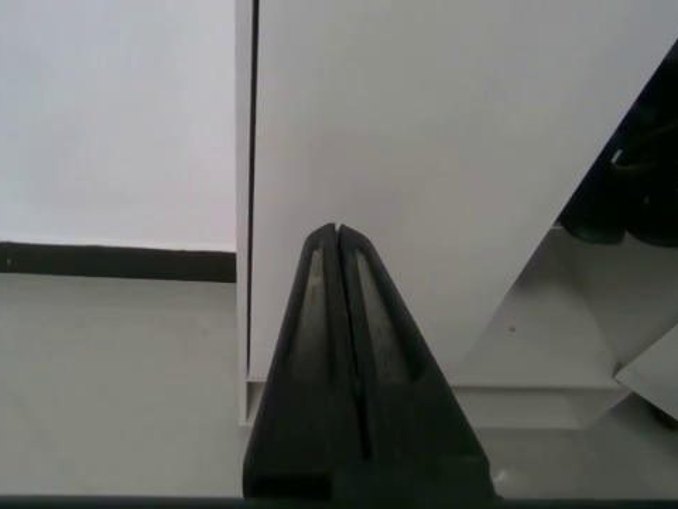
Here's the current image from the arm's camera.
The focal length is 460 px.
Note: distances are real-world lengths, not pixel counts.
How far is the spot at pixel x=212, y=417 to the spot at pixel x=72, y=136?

34.6 cm

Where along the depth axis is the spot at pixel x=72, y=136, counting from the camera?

46.6 cm

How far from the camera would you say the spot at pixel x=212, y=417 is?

50.7 cm

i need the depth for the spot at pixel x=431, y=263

33.1 cm

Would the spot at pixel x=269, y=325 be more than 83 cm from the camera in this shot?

no

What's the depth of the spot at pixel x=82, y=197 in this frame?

51.3 cm

